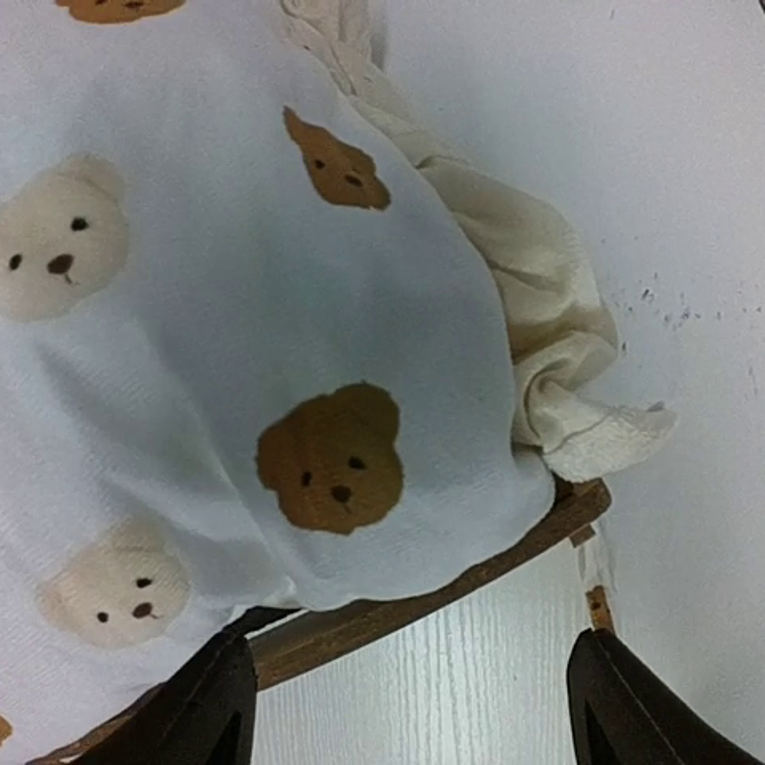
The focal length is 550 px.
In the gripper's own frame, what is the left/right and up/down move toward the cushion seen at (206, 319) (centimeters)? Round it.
It's 4 cm to the left and 5 cm up.

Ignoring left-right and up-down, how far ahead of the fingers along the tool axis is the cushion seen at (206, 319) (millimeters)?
The cushion seen at (206, 319): 44 mm.

